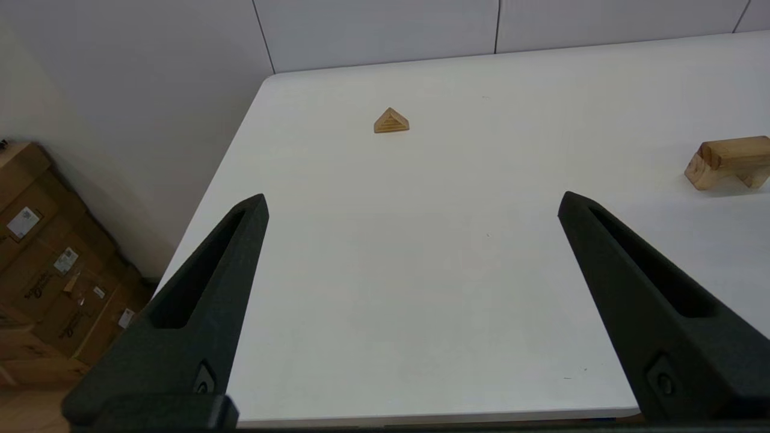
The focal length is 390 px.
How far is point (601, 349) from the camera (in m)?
0.29
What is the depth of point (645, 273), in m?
0.09
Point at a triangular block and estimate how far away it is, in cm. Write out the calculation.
Location: (391, 122)
Edge pixels: (376, 121), (405, 118)
Size in the image = sqrt((405 - 376)^2 + (121 - 118)^2) = 29 px
Actual size: about 3.9 cm
Depth = focal length * actual size / size in the image = 390 * 3.9 / 29 = 52.4 cm
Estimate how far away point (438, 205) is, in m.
0.42
